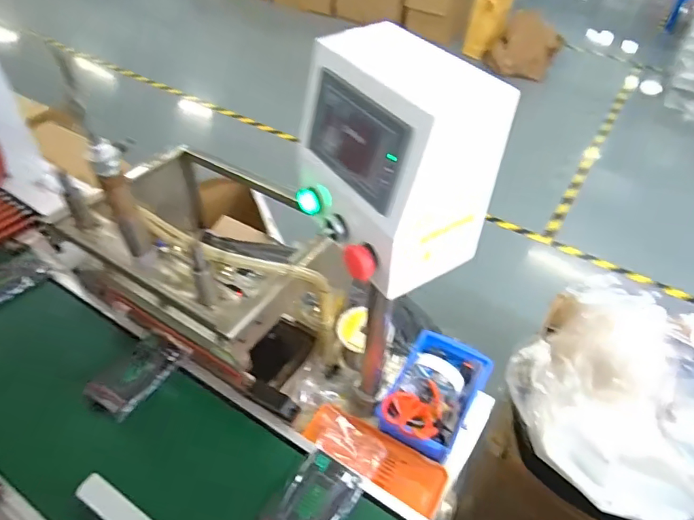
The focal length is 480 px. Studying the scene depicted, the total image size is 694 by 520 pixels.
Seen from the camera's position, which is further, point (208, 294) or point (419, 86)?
point (208, 294)

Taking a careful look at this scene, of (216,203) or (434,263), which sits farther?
(216,203)

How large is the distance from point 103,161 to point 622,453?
1.034m

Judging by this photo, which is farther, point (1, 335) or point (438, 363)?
point (1, 335)

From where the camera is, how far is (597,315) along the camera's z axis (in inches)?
39.29

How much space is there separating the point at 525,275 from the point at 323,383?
1.419 m

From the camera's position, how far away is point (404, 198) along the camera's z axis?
0.424 metres

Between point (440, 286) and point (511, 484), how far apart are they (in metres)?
1.236

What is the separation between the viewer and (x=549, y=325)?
3.723ft

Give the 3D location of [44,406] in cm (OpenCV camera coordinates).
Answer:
(-87.4, 42.6, 139.8)

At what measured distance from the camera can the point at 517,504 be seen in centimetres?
97.7

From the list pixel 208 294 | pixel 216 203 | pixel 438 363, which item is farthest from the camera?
pixel 216 203

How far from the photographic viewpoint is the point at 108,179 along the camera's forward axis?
0.585m

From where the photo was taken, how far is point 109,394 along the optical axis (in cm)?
75.2

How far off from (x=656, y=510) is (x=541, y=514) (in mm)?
204

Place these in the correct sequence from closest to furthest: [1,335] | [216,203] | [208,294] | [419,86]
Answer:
1. [419,86]
2. [208,294]
3. [1,335]
4. [216,203]

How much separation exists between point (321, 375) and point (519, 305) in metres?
1.361

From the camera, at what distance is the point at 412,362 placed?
0.827 m

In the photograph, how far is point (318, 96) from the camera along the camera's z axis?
0.491 meters

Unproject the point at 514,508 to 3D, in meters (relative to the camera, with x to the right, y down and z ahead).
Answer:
(0.351, 0.521, 0.985)

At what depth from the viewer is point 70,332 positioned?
56.22 inches

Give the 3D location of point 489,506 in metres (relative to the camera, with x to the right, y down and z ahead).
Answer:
(0.328, 0.570, 1.088)

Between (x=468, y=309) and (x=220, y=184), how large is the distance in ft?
3.847
